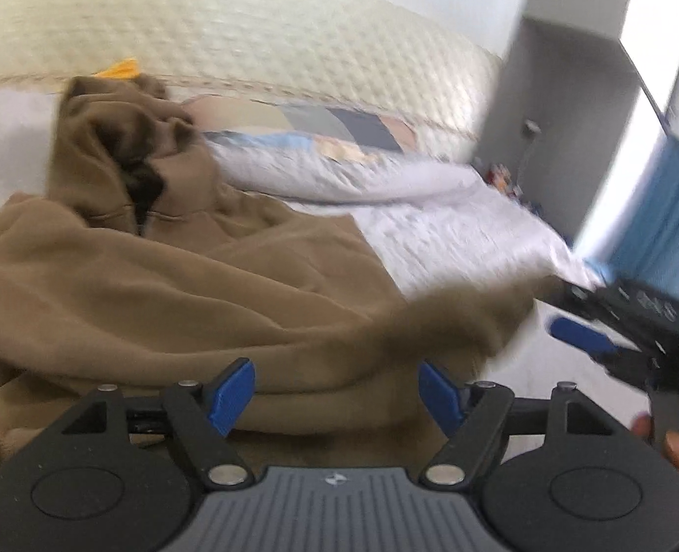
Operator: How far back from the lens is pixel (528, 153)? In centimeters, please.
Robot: 150 centimeters
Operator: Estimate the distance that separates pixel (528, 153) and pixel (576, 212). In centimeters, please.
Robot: 36 centimeters
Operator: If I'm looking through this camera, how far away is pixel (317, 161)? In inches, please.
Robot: 27 inches
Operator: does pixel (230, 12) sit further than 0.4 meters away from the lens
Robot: yep
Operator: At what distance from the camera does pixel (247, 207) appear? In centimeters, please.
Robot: 56 centimeters
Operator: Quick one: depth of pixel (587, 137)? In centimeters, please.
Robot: 128 centimeters
